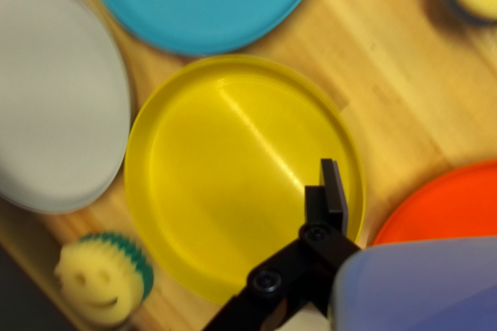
- The yellow smiley sponge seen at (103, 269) doesn't move. Which way, right or left, does the blue plate seen at (189, 27) need to travel in the image to reach it?
= left
- As seen in the frame, should the blue plate seen at (189, 27) be carried up or down to reach the yellow smiley sponge?
= down
- At a 9 inches opening, is the yellow smiley sponge too wide for the gripper fingers?
= No
